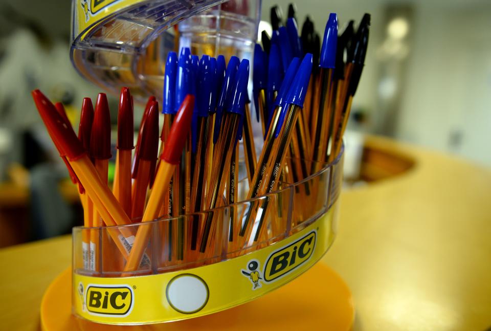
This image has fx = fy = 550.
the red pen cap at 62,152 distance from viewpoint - 34 cm
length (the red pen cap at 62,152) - 6 cm
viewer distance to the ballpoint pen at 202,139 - 36 cm
